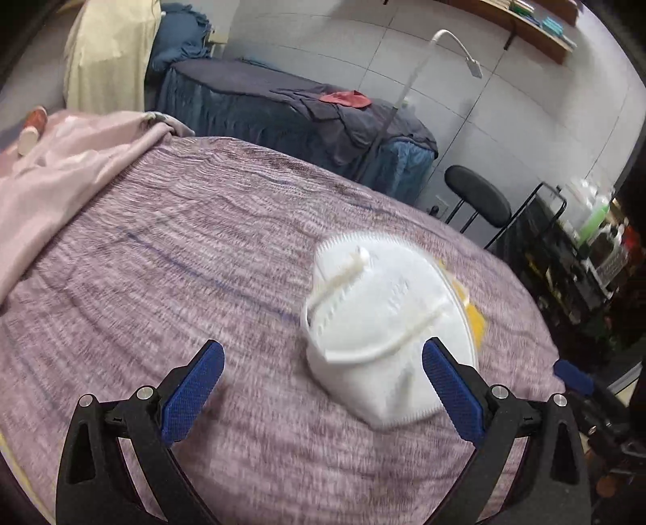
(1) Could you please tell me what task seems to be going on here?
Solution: Picking up a white face mask
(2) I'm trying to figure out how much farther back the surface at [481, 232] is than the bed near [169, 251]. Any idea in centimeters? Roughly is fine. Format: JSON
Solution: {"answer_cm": 80}
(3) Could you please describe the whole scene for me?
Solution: A black gripper with blue textured pads is open around a white face mask lying on a mottled purple-grey cloth. Behind it is a bed-like surface with dark blue coverings and a small red cloth on top, along with a bent-neck lamp and a black stool. The wall is pale and tiled, with a wooden shelf above and a cluttered cart with bottles on the right.
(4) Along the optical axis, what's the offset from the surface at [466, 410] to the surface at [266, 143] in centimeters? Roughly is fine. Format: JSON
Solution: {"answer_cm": 61}
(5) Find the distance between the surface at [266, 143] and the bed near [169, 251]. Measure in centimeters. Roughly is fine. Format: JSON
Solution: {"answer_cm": 62}
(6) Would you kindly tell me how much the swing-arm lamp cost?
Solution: Its price can't be told from the photo.
